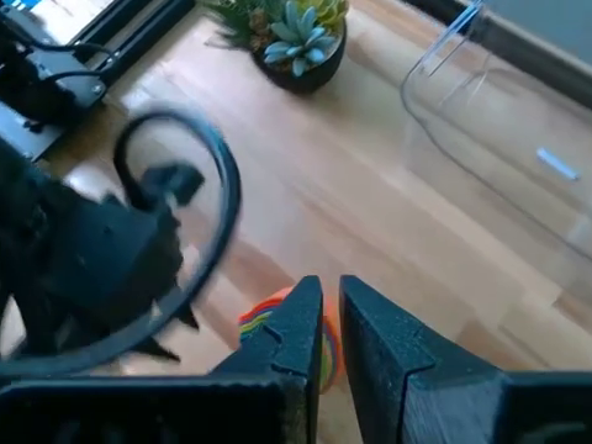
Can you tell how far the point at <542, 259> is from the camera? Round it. About 36 cm from the camera.
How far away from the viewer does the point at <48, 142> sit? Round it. Its depth is about 45 cm.
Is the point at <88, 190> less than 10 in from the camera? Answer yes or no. No.
